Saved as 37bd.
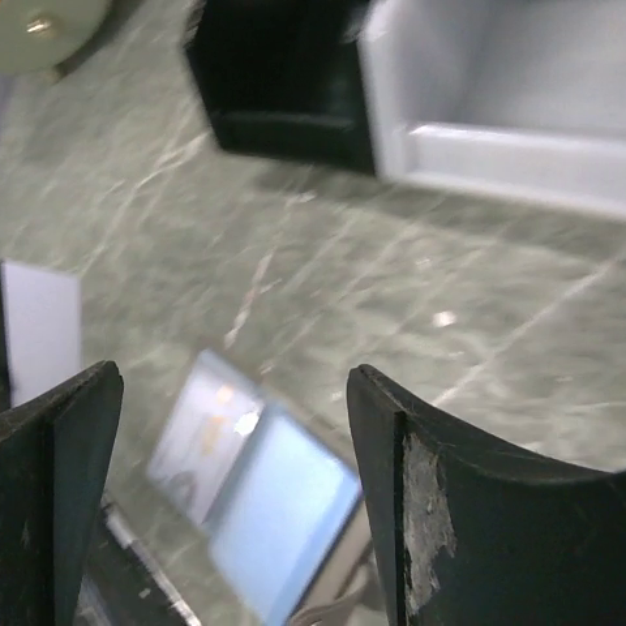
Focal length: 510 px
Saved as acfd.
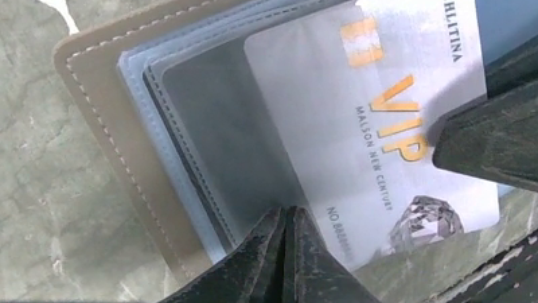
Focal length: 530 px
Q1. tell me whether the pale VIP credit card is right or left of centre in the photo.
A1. right

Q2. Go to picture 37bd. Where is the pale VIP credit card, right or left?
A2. left

